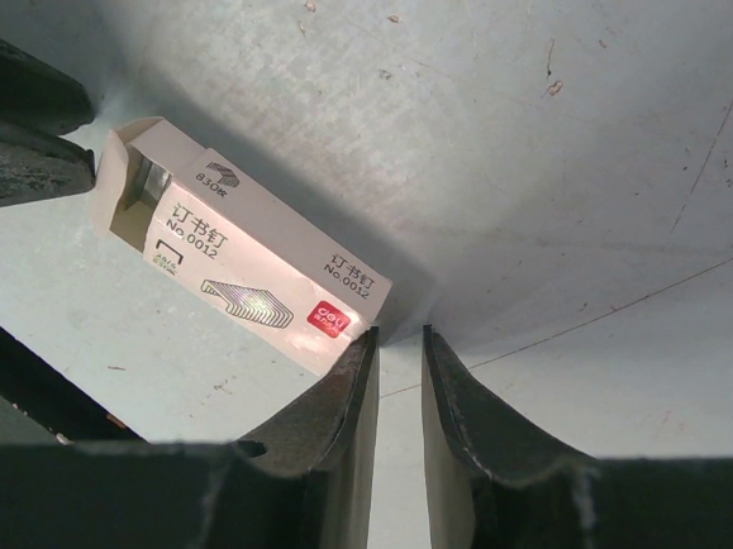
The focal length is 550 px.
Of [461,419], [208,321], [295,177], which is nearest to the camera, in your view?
[461,419]

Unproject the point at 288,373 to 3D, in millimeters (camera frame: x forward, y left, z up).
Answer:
(172, 24, -31)

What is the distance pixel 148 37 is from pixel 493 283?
9.5 cm

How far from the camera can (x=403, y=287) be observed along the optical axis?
0.14 meters

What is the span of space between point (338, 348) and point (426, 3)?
77 millimetres

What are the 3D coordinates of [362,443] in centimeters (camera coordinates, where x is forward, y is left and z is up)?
(9.2, 0.0, -2.8)

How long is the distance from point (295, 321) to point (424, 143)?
51 mm

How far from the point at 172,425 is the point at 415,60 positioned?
161mm

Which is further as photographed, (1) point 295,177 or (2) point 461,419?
(1) point 295,177

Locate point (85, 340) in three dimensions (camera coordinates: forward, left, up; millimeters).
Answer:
(190, 94, -22)

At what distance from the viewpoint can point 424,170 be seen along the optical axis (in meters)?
0.12

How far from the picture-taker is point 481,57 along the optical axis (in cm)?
10.4

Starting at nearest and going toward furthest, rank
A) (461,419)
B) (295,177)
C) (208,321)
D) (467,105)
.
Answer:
(461,419)
(467,105)
(295,177)
(208,321)

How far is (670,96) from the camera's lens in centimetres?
9.8

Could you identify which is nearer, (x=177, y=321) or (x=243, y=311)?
(x=243, y=311)

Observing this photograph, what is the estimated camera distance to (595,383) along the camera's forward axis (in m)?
0.14

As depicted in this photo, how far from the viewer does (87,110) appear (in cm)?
13.1

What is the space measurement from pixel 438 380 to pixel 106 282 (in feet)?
0.38

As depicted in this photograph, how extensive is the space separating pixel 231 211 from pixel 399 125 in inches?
1.62

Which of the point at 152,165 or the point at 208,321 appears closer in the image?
the point at 152,165

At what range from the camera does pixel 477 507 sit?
47 mm

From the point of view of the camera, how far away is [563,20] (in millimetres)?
96

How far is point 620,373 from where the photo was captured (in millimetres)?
138
